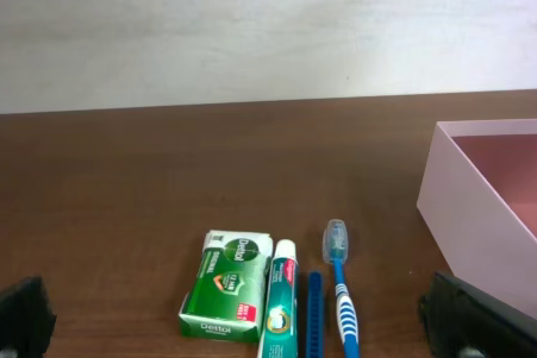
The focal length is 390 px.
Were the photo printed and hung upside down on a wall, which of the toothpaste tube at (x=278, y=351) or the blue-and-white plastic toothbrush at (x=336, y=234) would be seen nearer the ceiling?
The toothpaste tube.
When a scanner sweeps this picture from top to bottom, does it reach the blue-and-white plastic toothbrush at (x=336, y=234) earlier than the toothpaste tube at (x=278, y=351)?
Yes.
